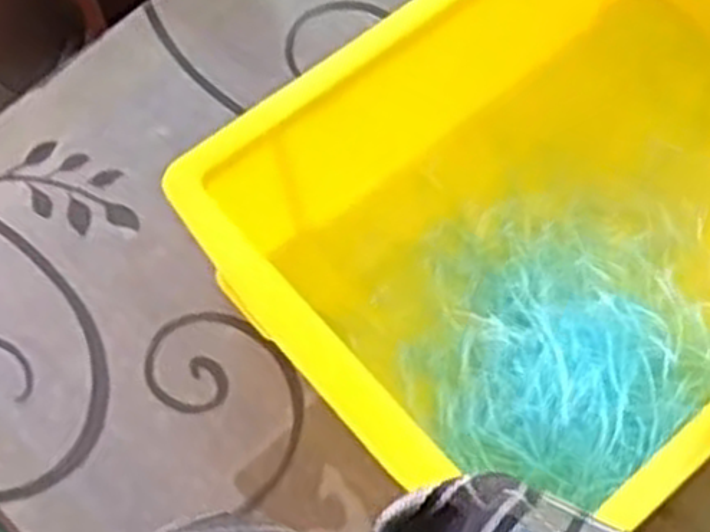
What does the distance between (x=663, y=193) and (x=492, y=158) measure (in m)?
0.068

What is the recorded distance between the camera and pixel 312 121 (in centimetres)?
37.7

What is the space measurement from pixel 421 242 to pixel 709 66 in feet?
0.465

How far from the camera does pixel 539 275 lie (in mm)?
391

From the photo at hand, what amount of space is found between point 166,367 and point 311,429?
0.060 m

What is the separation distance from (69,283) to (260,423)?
9.6cm

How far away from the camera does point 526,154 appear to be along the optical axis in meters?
0.429

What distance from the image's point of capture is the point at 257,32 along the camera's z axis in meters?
0.472

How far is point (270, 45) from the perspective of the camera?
0.469 meters

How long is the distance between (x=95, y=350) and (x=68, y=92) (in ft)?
0.392

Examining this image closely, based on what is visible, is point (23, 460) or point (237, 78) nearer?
point (23, 460)

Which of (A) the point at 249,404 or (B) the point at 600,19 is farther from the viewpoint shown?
(B) the point at 600,19

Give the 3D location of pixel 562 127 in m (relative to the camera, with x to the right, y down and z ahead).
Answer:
(0.083, -0.056, 0.435)

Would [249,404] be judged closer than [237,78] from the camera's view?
Yes

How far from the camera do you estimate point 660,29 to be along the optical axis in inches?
17.65

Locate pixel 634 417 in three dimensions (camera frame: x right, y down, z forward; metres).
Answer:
(0.091, 0.049, 0.354)

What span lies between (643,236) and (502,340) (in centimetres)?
7.8

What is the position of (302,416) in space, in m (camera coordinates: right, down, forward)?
(-0.018, 0.053, 0.393)

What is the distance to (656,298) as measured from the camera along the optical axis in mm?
387

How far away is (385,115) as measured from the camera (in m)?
0.401

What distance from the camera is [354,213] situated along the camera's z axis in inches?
16.48
